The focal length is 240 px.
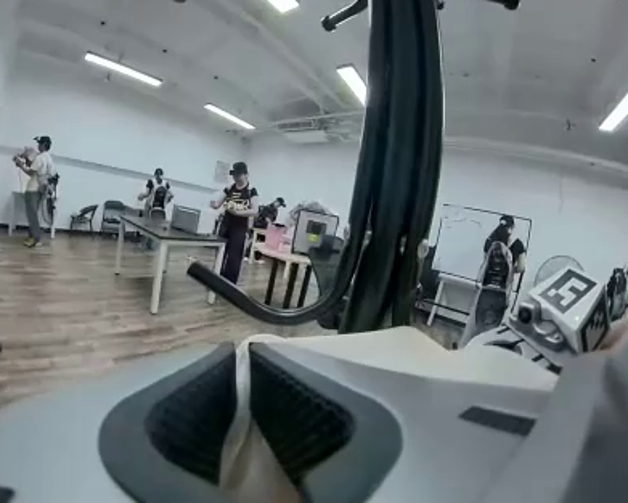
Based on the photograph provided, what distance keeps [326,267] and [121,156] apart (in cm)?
426.4

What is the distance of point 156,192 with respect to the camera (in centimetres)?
332.1

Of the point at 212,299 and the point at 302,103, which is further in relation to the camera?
the point at 302,103

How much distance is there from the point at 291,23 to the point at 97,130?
370.0 centimetres

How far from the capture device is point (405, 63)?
0.478 feet

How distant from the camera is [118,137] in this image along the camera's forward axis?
3.169 metres

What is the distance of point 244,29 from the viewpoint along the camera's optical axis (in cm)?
217.2

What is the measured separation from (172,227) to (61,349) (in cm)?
159.3

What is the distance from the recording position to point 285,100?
13.741 ft

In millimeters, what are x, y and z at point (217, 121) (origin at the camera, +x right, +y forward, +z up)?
(-2109, 4861, 3078)

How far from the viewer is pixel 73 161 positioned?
2.611m

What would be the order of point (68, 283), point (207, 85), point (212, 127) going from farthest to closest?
point (212, 127) → point (207, 85) → point (68, 283)

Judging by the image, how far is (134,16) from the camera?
1655 millimetres

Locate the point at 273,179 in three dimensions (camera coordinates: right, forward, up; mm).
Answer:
(-870, 5369, 1660)

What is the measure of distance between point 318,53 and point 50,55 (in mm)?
4320

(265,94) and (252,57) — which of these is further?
(265,94)

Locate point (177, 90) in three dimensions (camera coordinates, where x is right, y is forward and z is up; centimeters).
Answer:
(-244.9, 355.4, 314.9)

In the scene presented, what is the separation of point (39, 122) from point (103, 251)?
253.9 centimetres

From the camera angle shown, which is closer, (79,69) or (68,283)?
(68,283)

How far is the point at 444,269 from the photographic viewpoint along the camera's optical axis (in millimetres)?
3268

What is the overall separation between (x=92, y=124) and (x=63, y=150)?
711mm

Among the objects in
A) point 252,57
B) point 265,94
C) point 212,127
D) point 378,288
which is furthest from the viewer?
point 212,127

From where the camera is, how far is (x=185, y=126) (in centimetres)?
428.9
